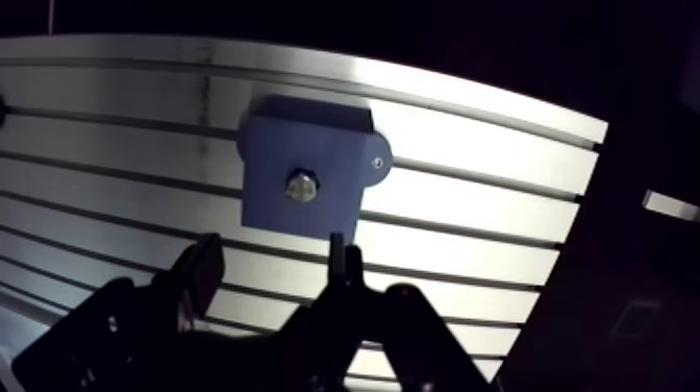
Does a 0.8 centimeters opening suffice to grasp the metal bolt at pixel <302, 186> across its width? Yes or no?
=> No
